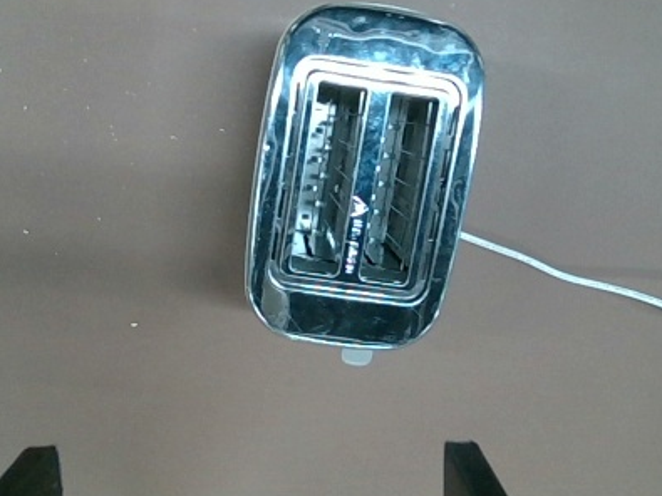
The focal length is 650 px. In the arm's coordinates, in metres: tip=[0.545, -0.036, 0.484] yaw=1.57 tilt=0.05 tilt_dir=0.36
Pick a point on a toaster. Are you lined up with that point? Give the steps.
Toaster: pixel (362, 196)
Going straight down, the gripper lands at: (268, 230)
Gap right in the picture ≈ 0.069 m
Gap up in the picture ≈ 0.023 m
Picture right, in the arm's axes = (cos(yaw), sin(yaw)) = (cos(1.57), sin(1.57)) = (0.001, 1.000)
Picture up, in the arm's axes = (-sin(yaw), cos(yaw)) = (-1.000, 0.001)
Move = gap right * picture right + gap up * picture up = 0.069 * (0.001, 1.000) + 0.023 * (-1.000, 0.001) = (-0.023, 0.069) m
Goal = tip + move = (0.545, -0.036) + (-0.023, 0.069) = (0.522, 0.033) m
Distance to move = sqrt((-0.023)^2 + 0.069^2) = 0.073 m
Lined up (within 0.02 m)? 0.073 >= 0.02, so no
